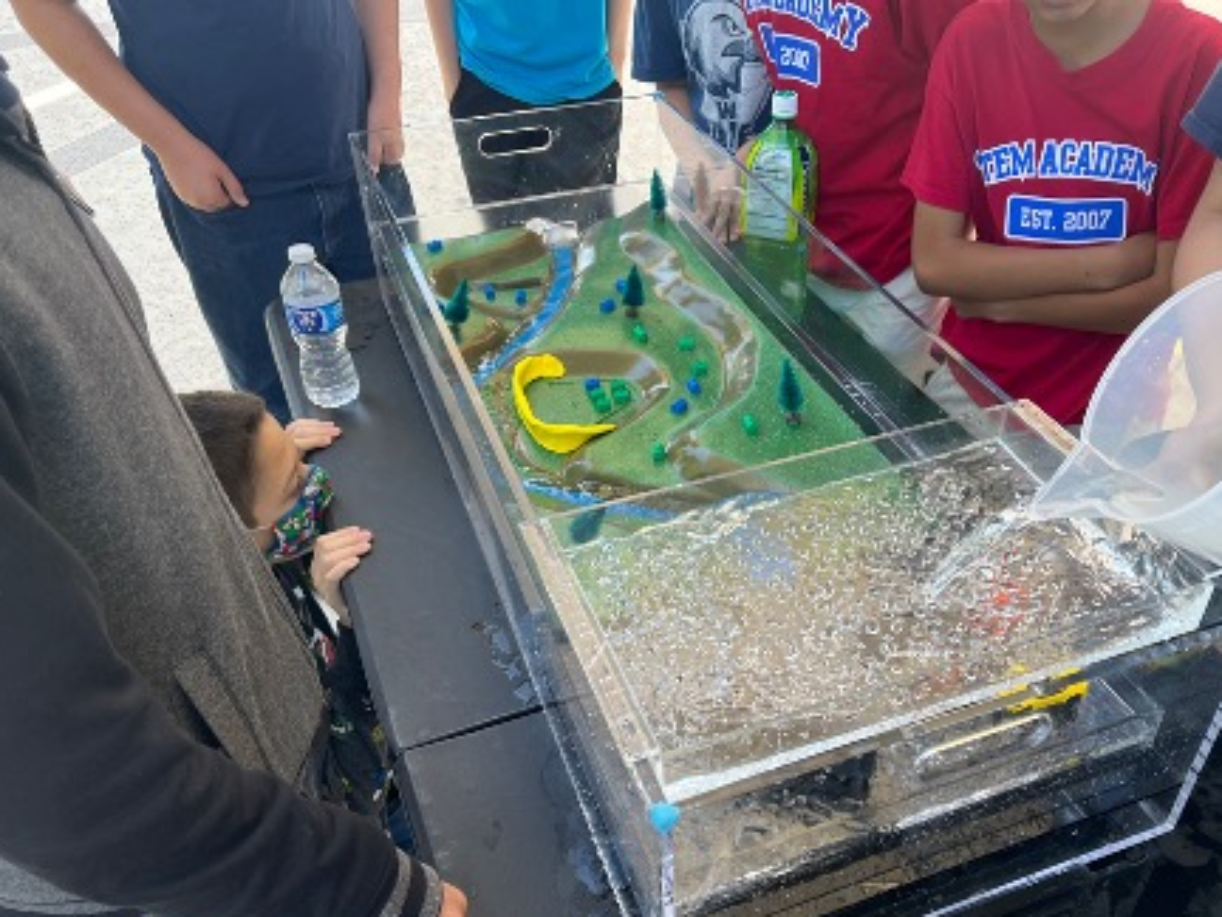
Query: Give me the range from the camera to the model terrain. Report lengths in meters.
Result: It's about 1.73 meters away.
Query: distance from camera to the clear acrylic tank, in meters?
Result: Maybe 1.25 meters.
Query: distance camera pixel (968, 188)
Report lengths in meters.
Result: Maybe 1.83 meters.
